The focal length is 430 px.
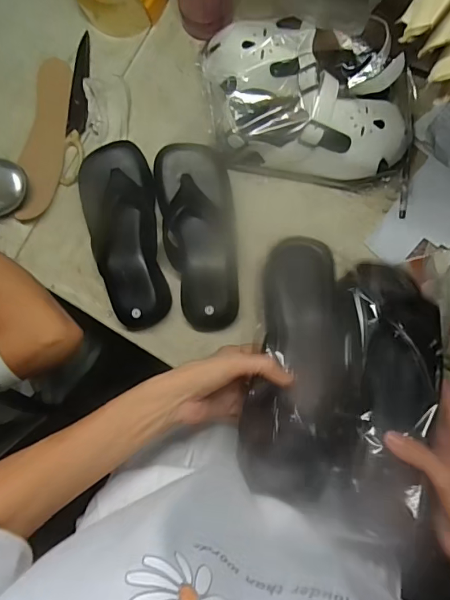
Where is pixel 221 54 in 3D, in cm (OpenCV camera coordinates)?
(-0.5, -30.6, 54.1)

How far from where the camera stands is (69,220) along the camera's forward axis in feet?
2.000

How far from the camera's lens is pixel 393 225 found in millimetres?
587

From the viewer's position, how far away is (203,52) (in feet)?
1.854

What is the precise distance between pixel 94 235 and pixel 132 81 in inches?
9.05

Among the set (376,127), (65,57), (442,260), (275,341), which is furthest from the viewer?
(65,57)

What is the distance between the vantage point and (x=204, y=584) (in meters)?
0.207

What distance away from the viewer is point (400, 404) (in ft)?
1.230

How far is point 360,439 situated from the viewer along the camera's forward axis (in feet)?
1.217

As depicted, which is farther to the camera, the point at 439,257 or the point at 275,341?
the point at 439,257

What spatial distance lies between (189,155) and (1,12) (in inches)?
14.84

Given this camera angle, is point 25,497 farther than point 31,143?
No

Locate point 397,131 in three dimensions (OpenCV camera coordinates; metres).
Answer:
(0.207, -0.201, 0.520)

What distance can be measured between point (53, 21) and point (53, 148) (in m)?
0.202

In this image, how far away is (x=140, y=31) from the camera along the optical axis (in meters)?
0.611

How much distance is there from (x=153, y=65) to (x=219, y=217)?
9.73 inches

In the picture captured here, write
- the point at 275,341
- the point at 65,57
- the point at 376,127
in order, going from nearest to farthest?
1. the point at 275,341
2. the point at 376,127
3. the point at 65,57

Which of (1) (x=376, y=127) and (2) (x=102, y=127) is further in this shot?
(2) (x=102, y=127)

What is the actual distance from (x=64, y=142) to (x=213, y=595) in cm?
58.2

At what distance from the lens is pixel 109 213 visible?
0.551 m

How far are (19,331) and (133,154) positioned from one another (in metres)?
0.275

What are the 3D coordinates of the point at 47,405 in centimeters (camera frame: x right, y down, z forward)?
(-35.4, 21.0, 86.7)

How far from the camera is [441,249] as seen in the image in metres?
0.566
